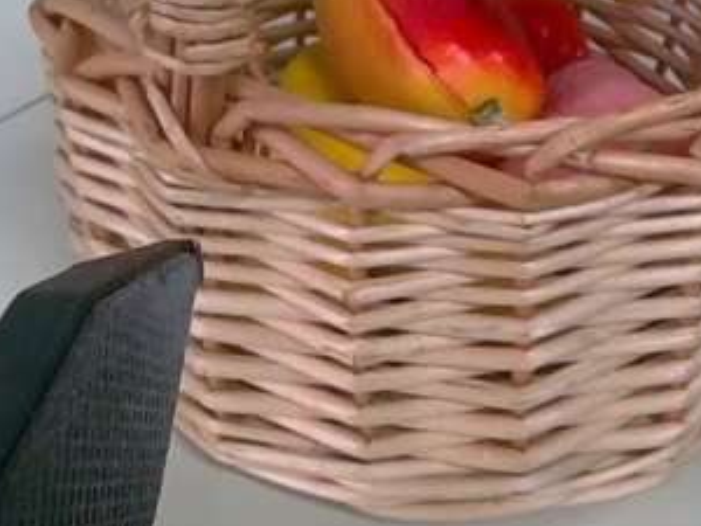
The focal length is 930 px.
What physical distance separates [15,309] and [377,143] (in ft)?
0.296

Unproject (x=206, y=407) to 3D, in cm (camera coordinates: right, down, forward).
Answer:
(-3.1, 3.2, 21.0)

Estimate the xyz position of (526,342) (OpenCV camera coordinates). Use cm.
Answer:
(3.4, 1.5, 18.0)

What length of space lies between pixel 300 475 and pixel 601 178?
0.334 feet

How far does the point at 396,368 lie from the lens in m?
0.188

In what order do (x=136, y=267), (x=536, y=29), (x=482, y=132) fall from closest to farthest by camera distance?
(x=136, y=267)
(x=482, y=132)
(x=536, y=29)

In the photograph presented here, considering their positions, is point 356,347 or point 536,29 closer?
point 356,347

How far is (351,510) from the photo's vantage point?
0.220 metres

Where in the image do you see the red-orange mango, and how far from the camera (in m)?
[414,26], 0.232 m

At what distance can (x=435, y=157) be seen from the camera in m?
0.158

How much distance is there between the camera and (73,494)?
0.073 metres

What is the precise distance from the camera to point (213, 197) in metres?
0.170

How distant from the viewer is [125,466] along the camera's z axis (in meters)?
0.083

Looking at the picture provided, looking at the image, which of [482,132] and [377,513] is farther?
[377,513]

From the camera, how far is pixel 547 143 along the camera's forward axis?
0.513ft

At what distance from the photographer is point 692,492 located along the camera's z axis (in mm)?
226

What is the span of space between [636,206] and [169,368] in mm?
100

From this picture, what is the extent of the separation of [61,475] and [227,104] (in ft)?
0.353
